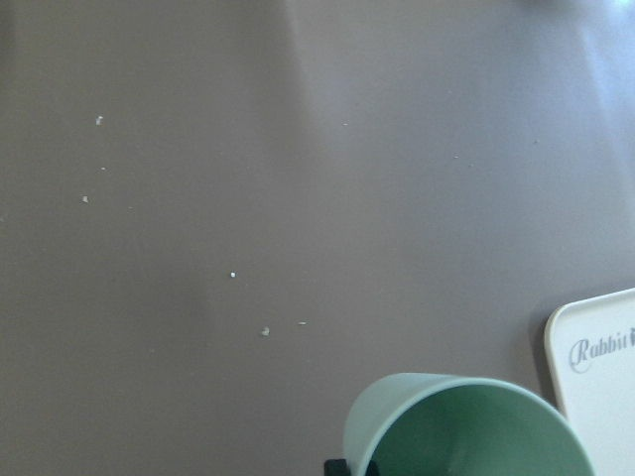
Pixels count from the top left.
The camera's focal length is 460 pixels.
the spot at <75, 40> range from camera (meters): 0.335
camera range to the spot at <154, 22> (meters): 0.356
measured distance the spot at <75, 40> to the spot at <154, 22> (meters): 0.059
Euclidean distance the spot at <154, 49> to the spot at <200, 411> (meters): 0.268
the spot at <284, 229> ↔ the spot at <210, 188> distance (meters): 0.063
